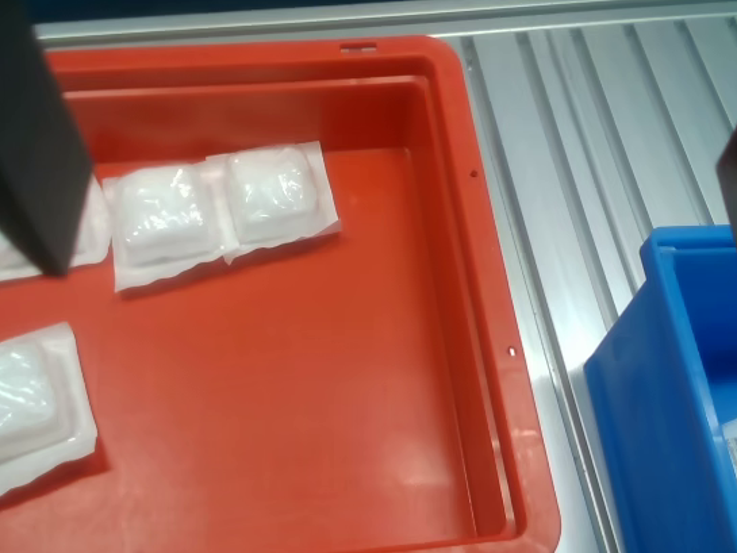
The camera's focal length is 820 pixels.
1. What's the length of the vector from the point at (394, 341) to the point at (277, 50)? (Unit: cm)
17.7 centimeters
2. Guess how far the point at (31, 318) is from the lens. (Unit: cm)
46.2 centimeters
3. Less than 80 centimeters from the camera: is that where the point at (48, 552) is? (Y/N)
Y
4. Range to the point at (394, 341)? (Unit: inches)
18.4 inches
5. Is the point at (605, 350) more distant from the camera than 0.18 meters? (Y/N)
Y
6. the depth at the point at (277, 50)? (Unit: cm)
46.8 centimeters
